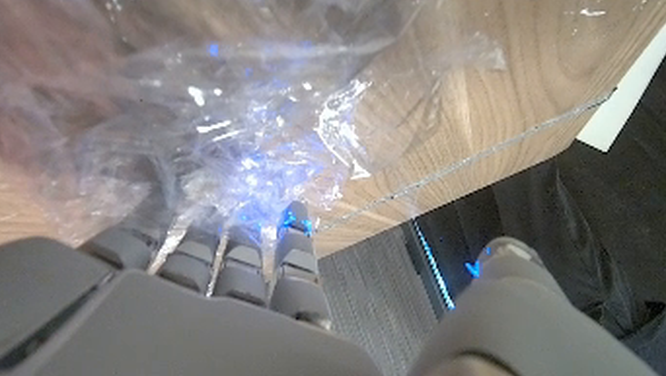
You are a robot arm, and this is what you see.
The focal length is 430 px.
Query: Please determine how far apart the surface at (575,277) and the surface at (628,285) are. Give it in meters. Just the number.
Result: 0.120
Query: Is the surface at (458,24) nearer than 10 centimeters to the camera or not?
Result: no
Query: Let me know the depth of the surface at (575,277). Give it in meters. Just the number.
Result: 1.114
